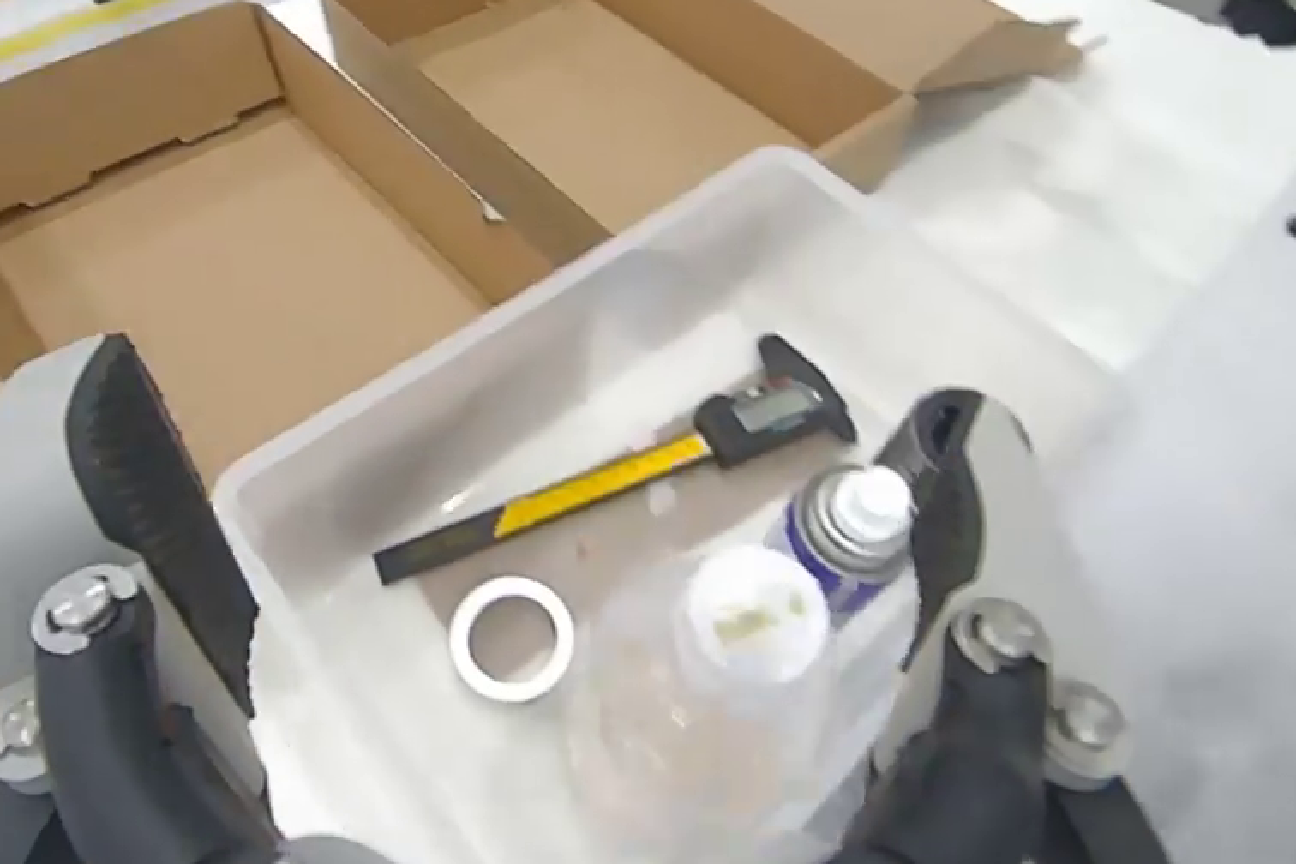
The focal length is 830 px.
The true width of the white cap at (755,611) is 30 millimeters.
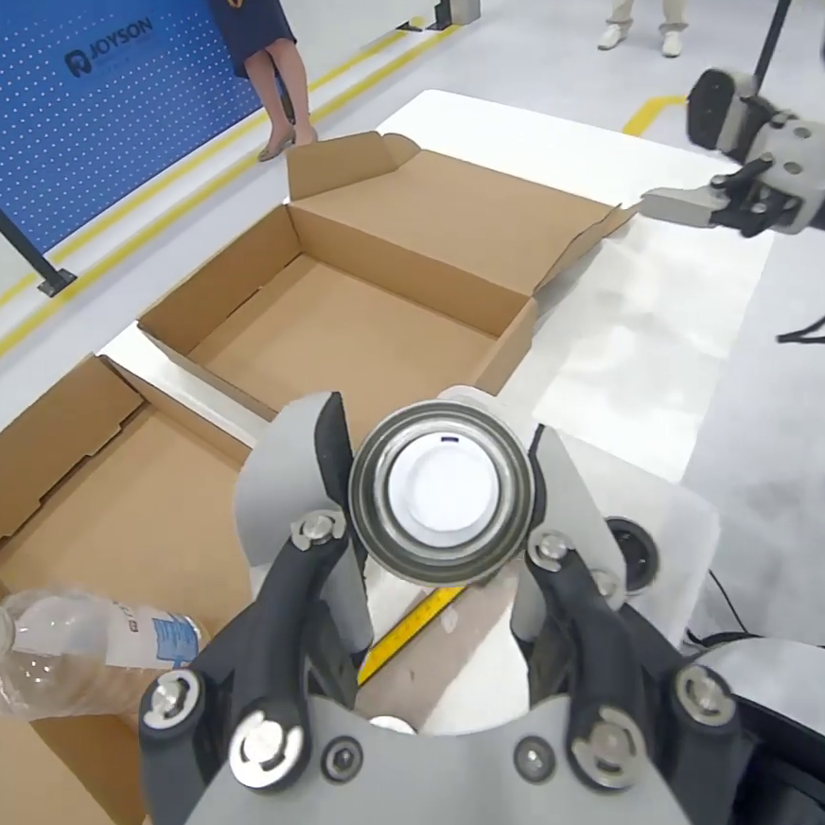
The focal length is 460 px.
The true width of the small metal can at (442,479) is 46 millimeters.
